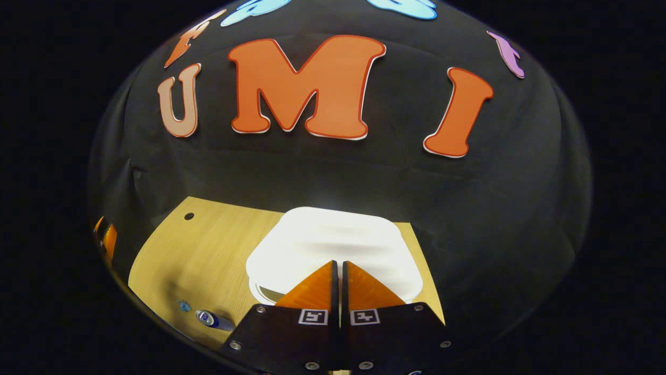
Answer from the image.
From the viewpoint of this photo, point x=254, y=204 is 58.6 centimetres away.
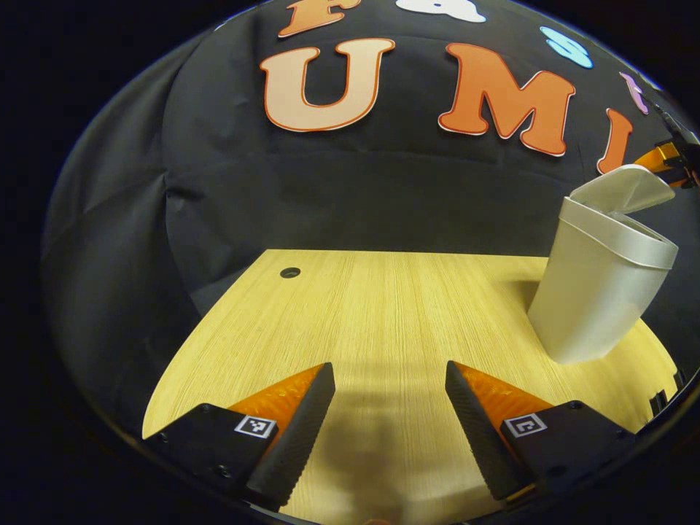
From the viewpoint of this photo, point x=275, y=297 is 49.4 centimetres away.
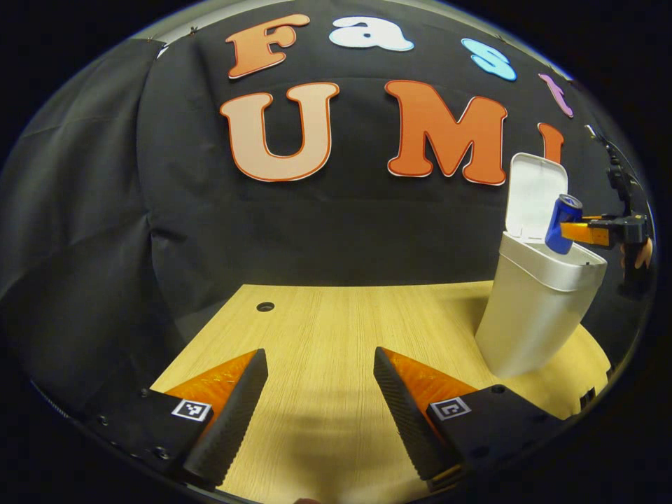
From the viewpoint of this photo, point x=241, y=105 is 40.3 centimetres away.
